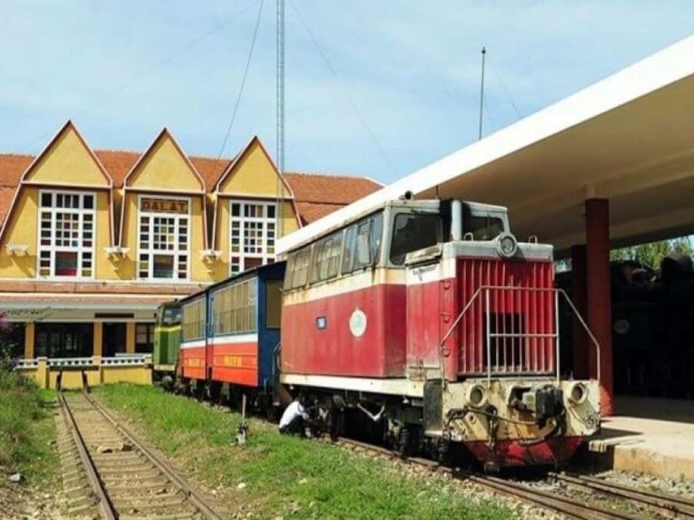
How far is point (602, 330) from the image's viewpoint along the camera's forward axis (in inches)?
623

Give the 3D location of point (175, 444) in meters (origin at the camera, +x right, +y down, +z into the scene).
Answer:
(-2.96, 3.19, 15.04)

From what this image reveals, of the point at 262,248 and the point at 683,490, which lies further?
the point at 262,248

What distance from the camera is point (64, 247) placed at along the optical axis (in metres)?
41.4

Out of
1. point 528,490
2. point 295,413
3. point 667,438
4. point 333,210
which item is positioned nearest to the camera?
point 528,490

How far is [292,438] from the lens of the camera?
13.6 meters

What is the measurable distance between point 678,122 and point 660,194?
5030mm

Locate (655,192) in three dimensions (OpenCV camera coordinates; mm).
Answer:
(5944, -1306, 16784)

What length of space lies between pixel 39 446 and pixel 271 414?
4746mm

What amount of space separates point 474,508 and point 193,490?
390 centimetres

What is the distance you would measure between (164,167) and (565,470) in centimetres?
3510

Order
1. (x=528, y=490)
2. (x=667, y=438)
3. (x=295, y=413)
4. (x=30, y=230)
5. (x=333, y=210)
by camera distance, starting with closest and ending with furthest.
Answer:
1. (x=528, y=490)
2. (x=667, y=438)
3. (x=295, y=413)
4. (x=30, y=230)
5. (x=333, y=210)

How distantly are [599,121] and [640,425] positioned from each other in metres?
5.16

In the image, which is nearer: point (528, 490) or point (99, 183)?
point (528, 490)

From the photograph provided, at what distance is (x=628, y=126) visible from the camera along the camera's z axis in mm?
12466

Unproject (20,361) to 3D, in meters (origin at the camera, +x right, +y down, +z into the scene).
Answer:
(-12.42, 3.86, 33.12)

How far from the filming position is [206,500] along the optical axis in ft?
32.5

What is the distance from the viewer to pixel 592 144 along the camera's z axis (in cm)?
1352

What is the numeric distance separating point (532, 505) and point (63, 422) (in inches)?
590

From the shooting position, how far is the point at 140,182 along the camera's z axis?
140 feet

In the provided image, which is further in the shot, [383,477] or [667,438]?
[667,438]

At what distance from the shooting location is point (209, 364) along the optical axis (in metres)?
23.1

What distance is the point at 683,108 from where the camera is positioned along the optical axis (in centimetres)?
1156
